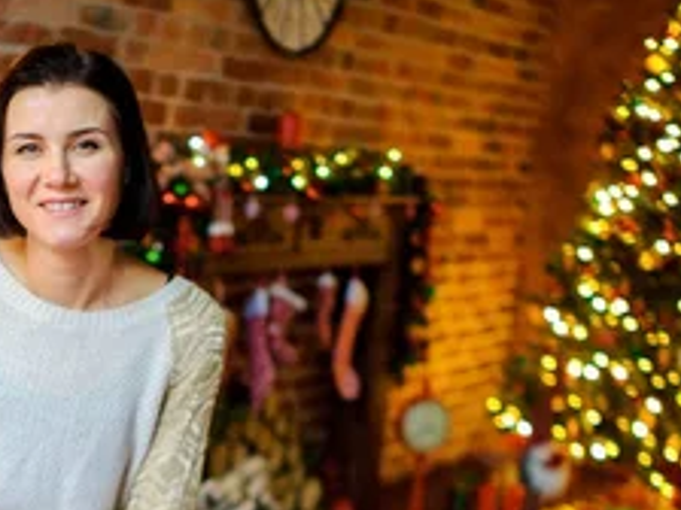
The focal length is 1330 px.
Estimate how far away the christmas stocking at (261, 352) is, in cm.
388.9
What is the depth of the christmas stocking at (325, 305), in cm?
426.2
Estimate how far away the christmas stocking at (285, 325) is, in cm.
396.1
